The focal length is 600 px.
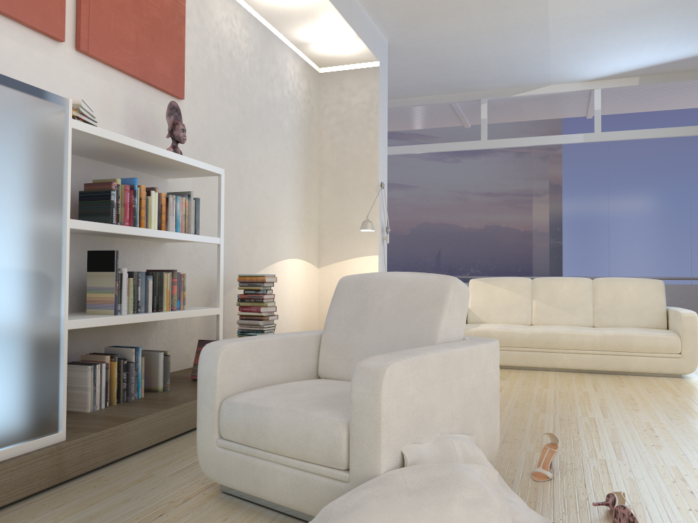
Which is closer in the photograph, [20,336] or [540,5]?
[20,336]

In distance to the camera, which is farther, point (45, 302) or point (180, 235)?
point (180, 235)

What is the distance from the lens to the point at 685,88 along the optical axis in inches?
330

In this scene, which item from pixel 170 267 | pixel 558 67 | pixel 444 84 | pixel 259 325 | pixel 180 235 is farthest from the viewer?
pixel 444 84

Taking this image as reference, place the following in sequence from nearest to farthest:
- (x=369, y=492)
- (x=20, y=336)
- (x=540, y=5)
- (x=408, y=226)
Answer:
(x=369, y=492), (x=20, y=336), (x=540, y=5), (x=408, y=226)

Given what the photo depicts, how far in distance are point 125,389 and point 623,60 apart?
7.12 m

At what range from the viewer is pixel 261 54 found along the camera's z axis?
5.55m

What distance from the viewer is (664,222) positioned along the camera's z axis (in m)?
8.04

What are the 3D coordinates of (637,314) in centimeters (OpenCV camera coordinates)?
(274, 50, 574)

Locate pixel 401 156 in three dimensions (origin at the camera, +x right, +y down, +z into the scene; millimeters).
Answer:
(1209, -2410, 13834)

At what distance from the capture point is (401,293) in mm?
2573

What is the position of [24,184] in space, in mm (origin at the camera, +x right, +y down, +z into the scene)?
(-1219, -288, 2269)

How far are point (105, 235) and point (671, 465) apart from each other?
317cm

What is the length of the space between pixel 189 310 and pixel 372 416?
2095 mm

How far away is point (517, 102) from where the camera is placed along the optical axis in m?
9.09

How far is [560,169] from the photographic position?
8488mm

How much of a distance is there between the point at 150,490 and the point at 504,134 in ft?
47.4

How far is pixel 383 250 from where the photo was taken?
22.3ft

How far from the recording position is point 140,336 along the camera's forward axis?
3.93 m

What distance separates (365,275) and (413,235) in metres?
11.2

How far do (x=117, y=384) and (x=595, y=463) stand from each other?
2399 mm

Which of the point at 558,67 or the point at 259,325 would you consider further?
the point at 558,67

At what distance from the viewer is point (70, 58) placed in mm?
3379
